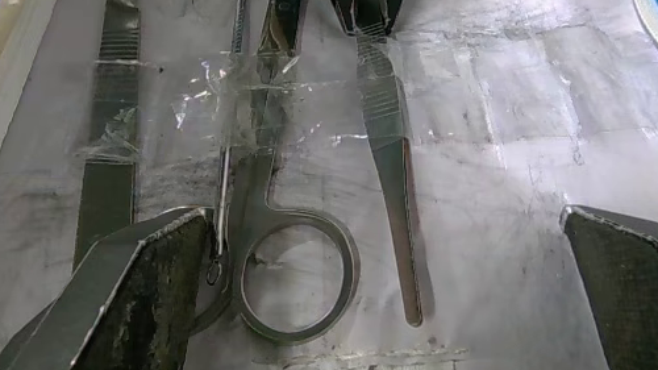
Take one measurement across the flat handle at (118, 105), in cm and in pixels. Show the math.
Physical span ≈ 1.1 cm
Edges: (91, 102), (137, 107)
Span in the image = √((137 − 91)² + (107 − 102)²) = 46 px
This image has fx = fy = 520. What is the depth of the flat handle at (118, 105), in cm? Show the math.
Depth = focal length × physical span ÷ span in the image = 520 × 1.1 ÷ 46 = 12.4 cm
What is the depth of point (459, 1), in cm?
14.1
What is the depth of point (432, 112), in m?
0.123
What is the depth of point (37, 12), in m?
0.140
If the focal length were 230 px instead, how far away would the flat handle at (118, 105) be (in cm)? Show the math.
Depth = focal length × physical span ÷ span in the image = 230 × 1.1 ÷ 46 = 5.5 cm
